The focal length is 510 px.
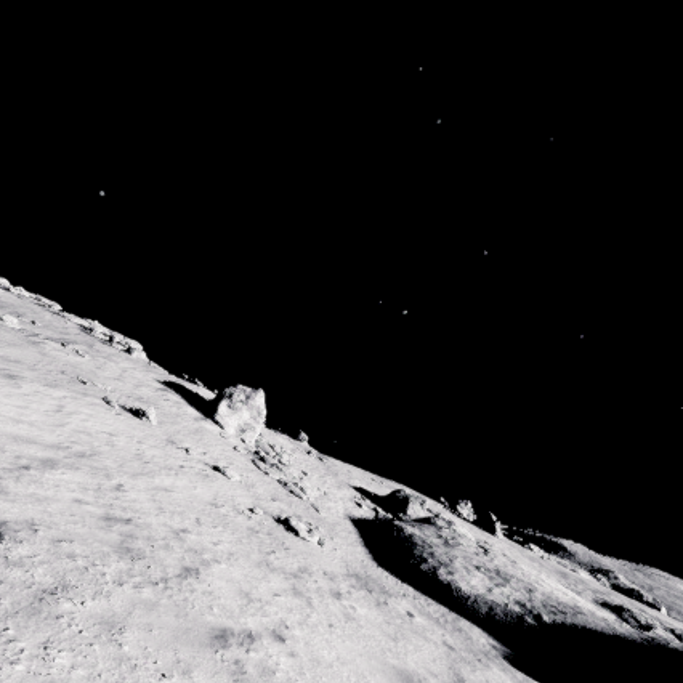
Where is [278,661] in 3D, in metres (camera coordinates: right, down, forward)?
(-0.85, 4.25, 6.46)

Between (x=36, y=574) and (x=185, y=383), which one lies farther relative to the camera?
(x=185, y=383)

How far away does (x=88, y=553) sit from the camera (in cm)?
697

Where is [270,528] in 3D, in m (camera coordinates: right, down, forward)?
(-2.37, 6.17, 16.25)

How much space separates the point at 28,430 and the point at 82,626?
9.19 metres

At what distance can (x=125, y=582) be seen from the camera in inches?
259

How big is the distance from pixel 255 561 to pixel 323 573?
3.32 m

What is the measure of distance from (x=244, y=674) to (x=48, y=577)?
8.33 ft

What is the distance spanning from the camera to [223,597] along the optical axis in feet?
25.8

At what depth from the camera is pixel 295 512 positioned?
2083 cm

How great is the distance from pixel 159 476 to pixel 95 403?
20.3ft

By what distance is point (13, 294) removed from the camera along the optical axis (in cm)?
3616

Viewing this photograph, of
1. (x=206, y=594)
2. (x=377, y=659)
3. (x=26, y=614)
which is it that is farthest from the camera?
(x=377, y=659)

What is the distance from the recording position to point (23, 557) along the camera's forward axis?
5886 millimetres

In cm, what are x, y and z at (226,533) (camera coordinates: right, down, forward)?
(-296, 494, 1263)

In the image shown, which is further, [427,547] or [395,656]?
[427,547]

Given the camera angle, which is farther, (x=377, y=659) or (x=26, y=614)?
(x=377, y=659)

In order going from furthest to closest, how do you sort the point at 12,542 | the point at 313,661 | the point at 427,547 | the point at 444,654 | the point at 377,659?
1. the point at 427,547
2. the point at 444,654
3. the point at 377,659
4. the point at 313,661
5. the point at 12,542

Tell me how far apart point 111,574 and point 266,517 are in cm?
1132

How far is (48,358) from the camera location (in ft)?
74.6

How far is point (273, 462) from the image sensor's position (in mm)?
26365

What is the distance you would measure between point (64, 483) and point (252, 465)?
15.0 meters

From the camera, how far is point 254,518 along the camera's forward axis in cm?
1607
